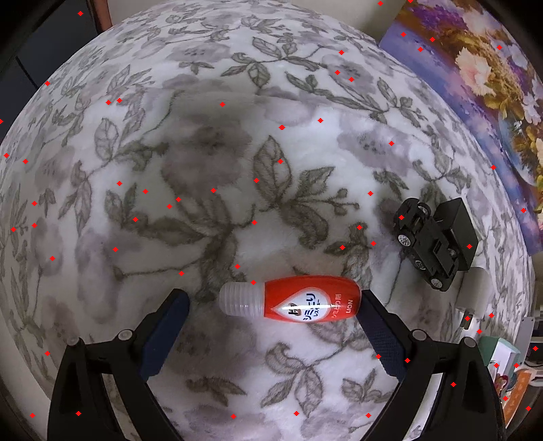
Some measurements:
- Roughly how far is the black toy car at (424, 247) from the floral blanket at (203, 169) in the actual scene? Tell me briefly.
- 6.1 in or so.
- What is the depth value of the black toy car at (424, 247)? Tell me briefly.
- Estimated at 4.4 in.
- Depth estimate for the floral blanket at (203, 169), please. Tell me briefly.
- About 4.9 in from the camera.
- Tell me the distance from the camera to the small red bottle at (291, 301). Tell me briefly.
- Maybe 3.9 in.
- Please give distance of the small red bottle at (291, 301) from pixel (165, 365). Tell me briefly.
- That's roughly 3.6 in.
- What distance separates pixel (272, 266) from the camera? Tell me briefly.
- Roughly 4.7 in from the viewpoint.
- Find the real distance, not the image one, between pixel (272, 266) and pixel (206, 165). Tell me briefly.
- It comes to 3.0 in.
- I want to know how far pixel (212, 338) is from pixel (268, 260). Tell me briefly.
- About 2.3 in.
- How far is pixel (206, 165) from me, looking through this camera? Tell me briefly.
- Somewhere near 4.9 in.
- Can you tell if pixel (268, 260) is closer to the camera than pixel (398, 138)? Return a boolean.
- True
